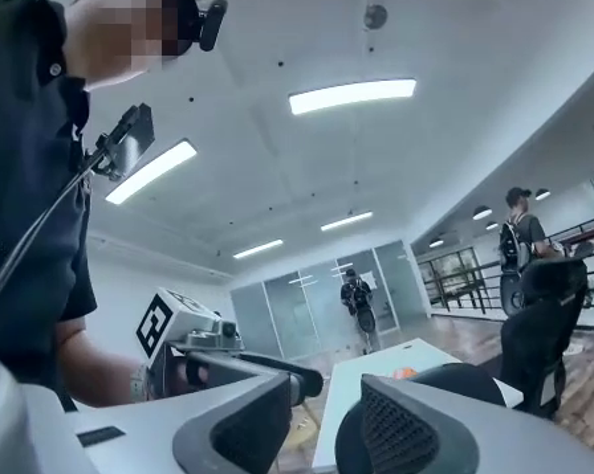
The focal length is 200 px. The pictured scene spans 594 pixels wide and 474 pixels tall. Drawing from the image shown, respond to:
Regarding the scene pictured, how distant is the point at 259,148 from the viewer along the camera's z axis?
3.104 m

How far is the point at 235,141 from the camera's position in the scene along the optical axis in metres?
2.853

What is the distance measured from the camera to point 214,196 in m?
3.830

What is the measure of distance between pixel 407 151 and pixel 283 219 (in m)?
3.221

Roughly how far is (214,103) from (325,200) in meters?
3.145

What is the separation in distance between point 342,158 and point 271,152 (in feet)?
4.203

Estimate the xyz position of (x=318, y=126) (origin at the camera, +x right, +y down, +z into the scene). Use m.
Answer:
(0.286, -1.660, 2.901)

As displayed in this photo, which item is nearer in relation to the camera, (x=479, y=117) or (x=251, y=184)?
(x=479, y=117)

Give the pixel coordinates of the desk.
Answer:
[340,401]

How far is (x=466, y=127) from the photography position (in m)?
2.209

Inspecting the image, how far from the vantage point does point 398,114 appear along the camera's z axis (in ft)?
8.991

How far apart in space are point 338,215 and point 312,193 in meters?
1.196

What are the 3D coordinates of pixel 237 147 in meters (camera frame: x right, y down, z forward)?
(-0.890, -1.349, 2.984)

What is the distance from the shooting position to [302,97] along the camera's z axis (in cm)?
160.9

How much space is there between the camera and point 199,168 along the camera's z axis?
10.267 feet

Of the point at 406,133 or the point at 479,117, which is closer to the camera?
the point at 479,117

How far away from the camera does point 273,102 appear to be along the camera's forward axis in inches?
95.88

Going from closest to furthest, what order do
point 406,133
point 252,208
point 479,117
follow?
point 479,117
point 406,133
point 252,208
